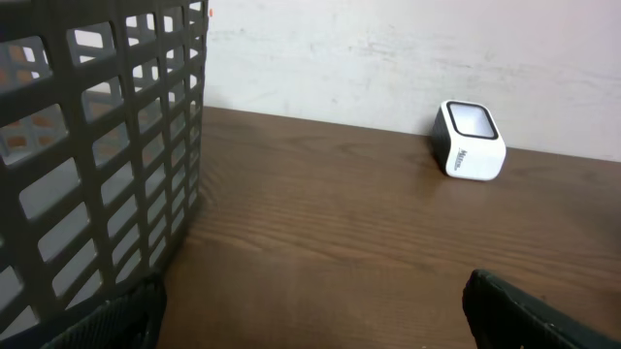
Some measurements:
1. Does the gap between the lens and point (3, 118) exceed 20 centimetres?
No.
